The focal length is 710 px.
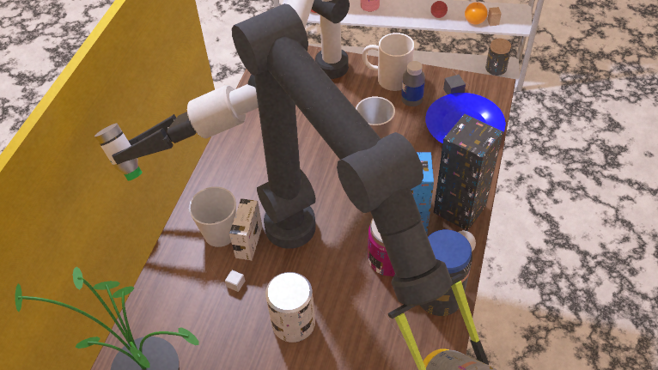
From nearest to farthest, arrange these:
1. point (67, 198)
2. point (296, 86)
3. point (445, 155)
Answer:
point (296, 86) → point (445, 155) → point (67, 198)

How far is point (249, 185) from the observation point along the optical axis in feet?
4.591

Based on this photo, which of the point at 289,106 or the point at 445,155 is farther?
the point at 445,155

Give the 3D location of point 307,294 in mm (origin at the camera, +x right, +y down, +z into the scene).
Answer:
(-33, 173, 1121)

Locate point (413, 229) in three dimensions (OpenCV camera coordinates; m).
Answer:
(0.102, 0.054, 0.860)

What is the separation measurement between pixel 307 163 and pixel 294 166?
0.275m

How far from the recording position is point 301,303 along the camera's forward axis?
3.648 feet

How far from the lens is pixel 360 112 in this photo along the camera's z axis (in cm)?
142.2

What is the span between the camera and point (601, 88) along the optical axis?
8.373 feet

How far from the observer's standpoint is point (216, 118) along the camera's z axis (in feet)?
3.838

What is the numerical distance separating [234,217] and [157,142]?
0.614 feet

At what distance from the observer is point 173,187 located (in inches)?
69.01

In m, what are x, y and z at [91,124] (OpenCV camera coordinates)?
(-0.445, -0.114, 1.325)

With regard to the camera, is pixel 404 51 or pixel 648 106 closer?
pixel 404 51

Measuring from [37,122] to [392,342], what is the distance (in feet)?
2.262

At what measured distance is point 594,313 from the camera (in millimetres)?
2013

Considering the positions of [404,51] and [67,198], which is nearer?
[67,198]

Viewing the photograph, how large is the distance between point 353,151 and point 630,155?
70.11 inches

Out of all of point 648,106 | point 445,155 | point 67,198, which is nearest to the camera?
point 445,155

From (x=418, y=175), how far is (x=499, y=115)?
0.675 m

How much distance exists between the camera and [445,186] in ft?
4.152

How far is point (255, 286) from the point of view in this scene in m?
1.259

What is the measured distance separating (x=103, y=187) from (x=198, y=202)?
0.252 metres
